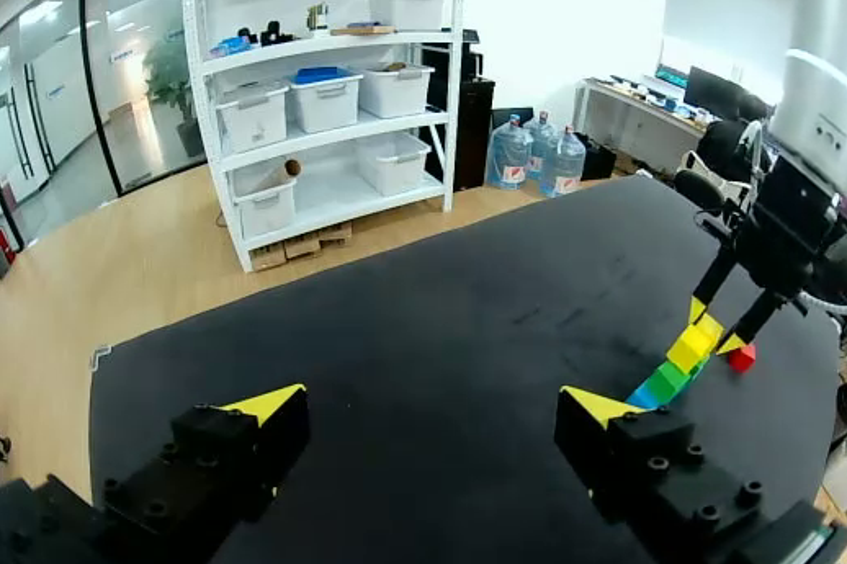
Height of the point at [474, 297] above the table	0 centimetres
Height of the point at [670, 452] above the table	22 centimetres
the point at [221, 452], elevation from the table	21 centimetres
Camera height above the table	29 centimetres
